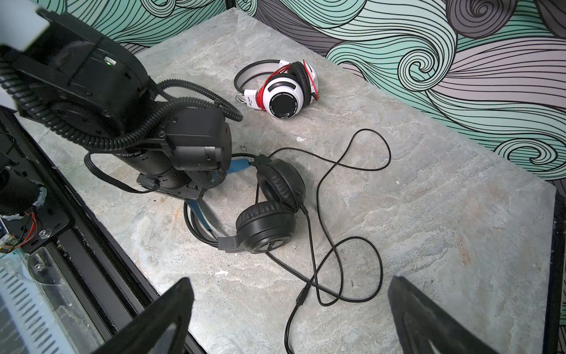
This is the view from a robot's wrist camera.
camera proximity the spot at pixel [309, 85] vs the black headset near [266, 226] ... the black headset near [266, 226]
dist the white headset near [283, 95] to the black headset near [266, 226] ... 28.9 cm
the spot at pixel [333, 38] or the spot at pixel [326, 276] farther away ... the spot at pixel [333, 38]
estimated depth of the white headset near [283, 95] ... 45.0 cm
the stone table near [429, 214] to the spot at pixel [315, 76] dist ... 39.0 cm
the stone table near [429, 214] distance to camera ... 42.8 cm
